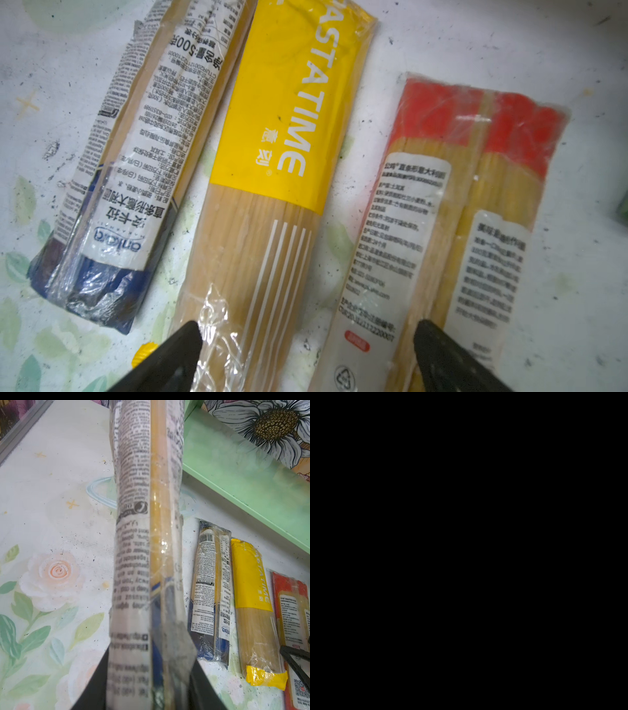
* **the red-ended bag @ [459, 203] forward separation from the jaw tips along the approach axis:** 3.6cm
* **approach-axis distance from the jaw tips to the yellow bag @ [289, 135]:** 7.1cm
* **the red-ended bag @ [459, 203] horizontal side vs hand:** Right
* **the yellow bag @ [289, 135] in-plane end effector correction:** Left by 0.9cm and up by 6.4cm
